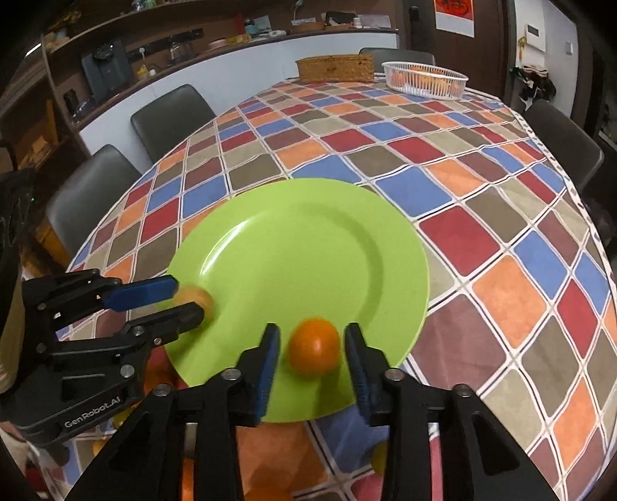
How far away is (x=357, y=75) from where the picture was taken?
0.570m

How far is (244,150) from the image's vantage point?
0.355 meters

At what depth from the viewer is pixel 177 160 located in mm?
408

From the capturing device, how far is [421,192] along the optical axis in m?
0.231

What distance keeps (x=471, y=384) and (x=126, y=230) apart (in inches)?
18.16

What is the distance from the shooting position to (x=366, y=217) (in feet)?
0.653

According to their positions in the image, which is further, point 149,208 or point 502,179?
point 149,208

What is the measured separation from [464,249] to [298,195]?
0.167 m

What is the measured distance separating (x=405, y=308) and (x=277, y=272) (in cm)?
10.3

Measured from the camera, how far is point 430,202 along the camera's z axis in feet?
0.725

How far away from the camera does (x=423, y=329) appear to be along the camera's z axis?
5.93 inches

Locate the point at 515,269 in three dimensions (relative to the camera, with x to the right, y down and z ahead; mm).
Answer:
(187, 4, 160)

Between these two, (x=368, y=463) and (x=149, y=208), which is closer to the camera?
(x=368, y=463)

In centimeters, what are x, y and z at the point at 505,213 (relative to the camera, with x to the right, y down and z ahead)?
(21.9, -5.9, 19.9)

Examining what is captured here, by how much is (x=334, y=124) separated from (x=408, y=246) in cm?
30.7

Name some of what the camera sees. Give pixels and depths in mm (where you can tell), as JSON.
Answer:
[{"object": "blurred tan round fruit", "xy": [199, 299]}, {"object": "blurred orange", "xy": [314, 346], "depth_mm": 105}, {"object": "green plate", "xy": [293, 247], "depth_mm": 204}]

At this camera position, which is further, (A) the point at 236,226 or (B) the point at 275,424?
(A) the point at 236,226

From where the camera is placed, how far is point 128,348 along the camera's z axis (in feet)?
0.271
